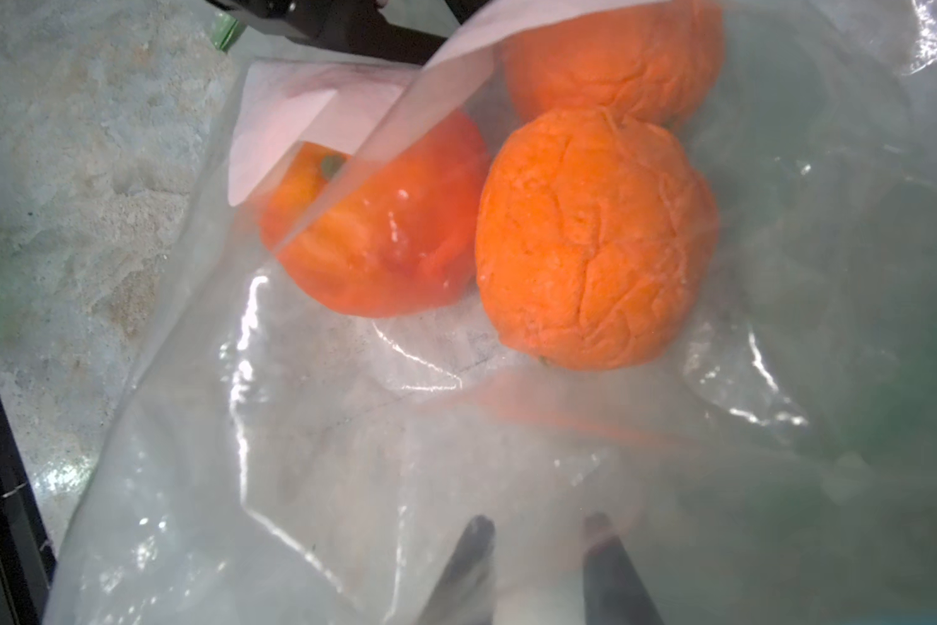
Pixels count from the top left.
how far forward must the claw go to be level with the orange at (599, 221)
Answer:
The remaining forward travel before the fingers are even with the orange at (599, 221) is 0.035 meters.
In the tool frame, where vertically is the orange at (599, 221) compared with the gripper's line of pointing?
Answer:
The gripper's vertical error to the orange at (599, 221), expressed in its own frame, is 0.057 meters up.
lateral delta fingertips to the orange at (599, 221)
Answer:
Lining my fingers up with the orange at (599, 221) takes a sideways move of 0.016 meters to the right.
